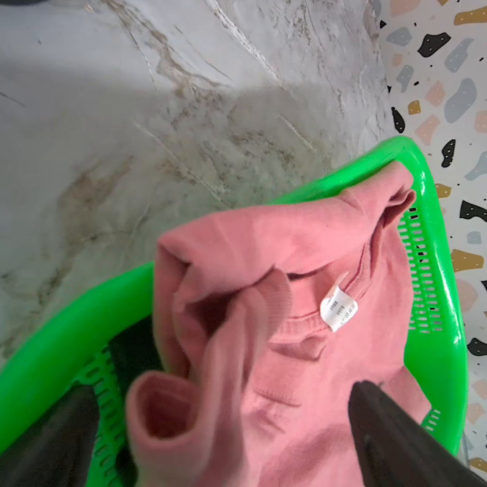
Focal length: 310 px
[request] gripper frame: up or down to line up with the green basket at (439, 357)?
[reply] Down.
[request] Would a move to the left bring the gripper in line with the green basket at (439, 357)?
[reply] Nope.
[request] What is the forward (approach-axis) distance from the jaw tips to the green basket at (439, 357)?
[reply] Approx. 156 millimeters.
